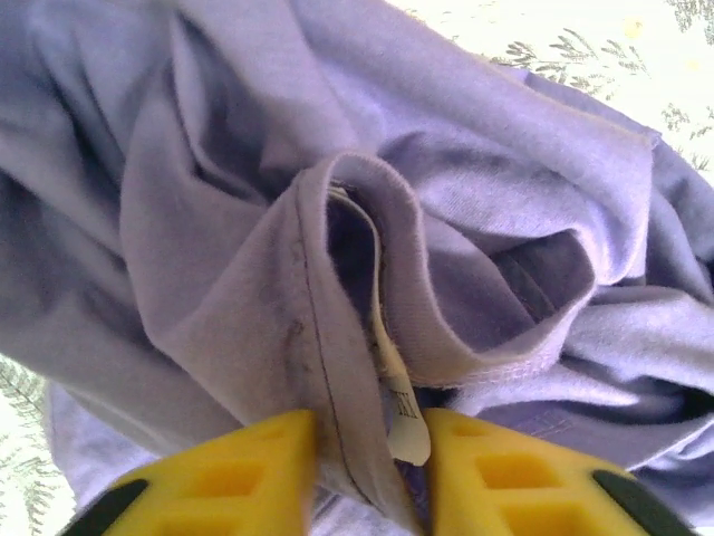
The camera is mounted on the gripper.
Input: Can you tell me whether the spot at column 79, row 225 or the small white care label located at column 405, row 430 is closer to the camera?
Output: the small white care label located at column 405, row 430
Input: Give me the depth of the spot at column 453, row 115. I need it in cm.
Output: around 12 cm
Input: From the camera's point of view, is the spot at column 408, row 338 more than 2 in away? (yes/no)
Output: yes
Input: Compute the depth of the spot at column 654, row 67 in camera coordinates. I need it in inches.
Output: around 10 in
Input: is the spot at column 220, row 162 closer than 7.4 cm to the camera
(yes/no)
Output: no
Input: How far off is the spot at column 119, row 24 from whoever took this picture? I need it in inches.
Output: around 5 in
